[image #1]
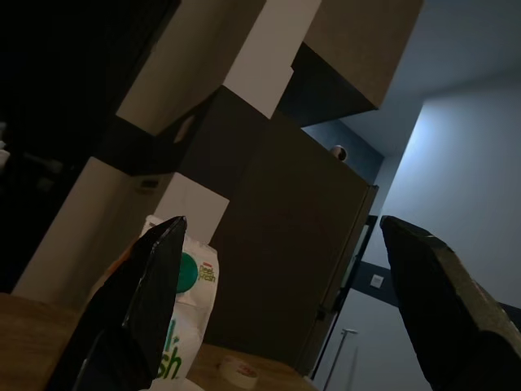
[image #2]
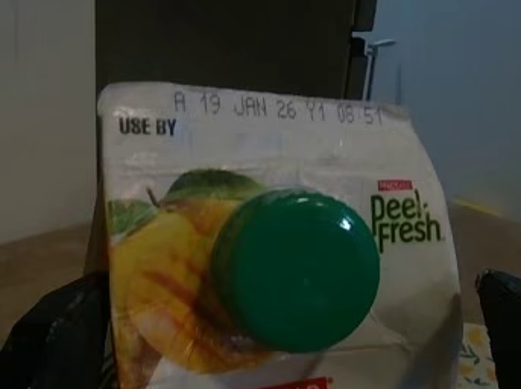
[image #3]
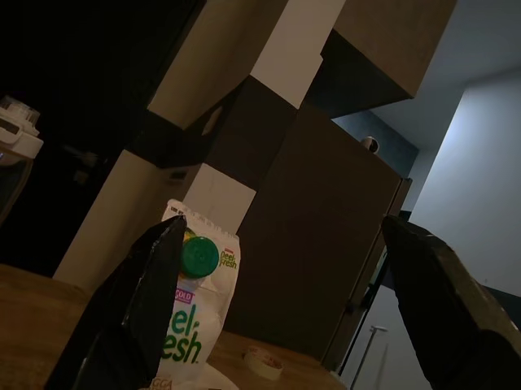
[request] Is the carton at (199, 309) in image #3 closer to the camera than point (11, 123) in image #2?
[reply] yes
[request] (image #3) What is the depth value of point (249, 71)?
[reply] 81 cm
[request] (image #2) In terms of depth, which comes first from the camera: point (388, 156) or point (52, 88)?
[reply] point (388, 156)
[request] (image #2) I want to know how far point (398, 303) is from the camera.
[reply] 11 cm
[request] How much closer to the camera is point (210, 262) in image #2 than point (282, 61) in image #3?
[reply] 74 cm
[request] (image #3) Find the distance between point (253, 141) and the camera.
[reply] 80 cm
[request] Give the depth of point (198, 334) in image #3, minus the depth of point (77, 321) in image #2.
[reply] 13 cm
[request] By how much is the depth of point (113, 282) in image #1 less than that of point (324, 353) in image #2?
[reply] 3 cm
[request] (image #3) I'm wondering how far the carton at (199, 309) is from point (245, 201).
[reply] 57 cm
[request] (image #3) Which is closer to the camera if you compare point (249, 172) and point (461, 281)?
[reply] point (461, 281)
